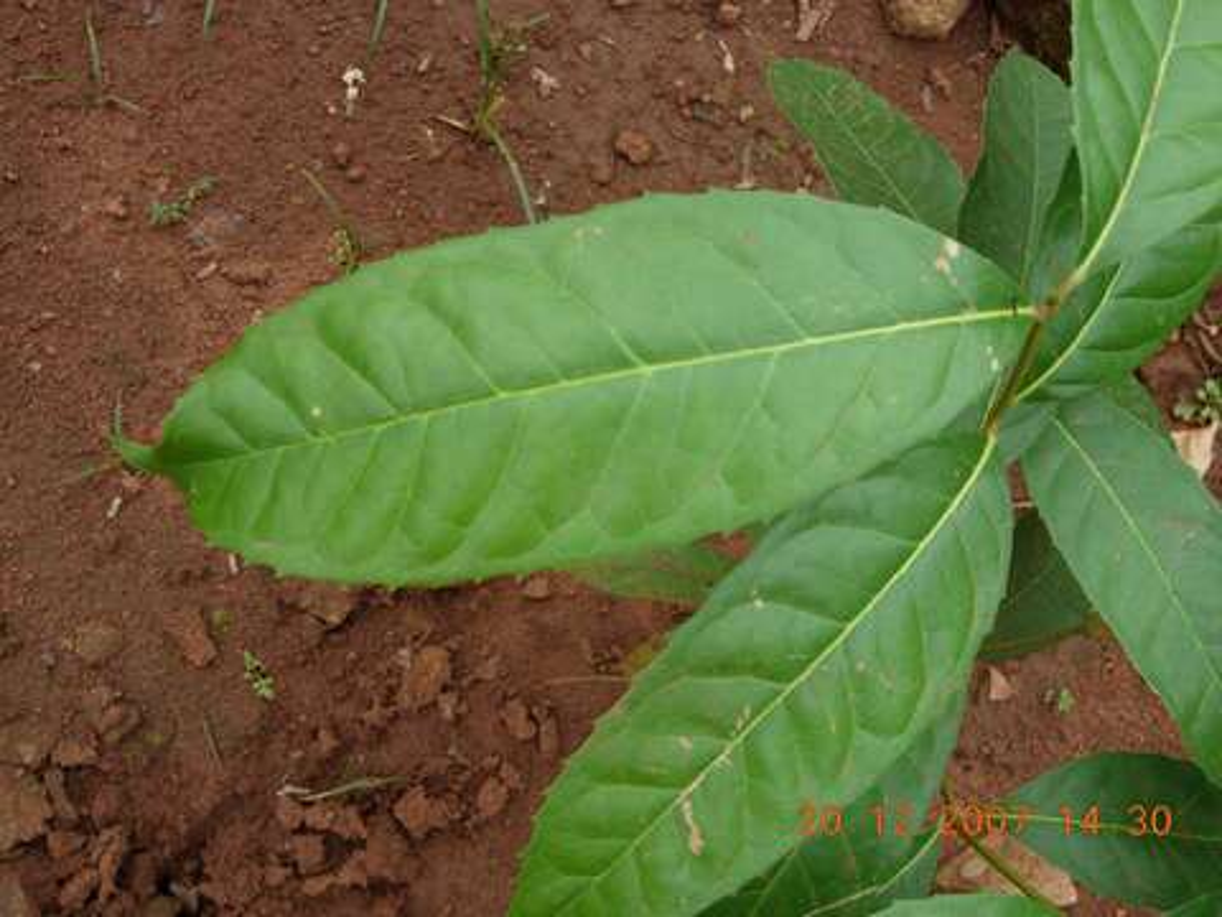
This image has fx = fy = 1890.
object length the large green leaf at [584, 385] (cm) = 17
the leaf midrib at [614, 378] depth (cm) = 35
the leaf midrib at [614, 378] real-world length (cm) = 16
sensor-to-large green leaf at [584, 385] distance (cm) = 35
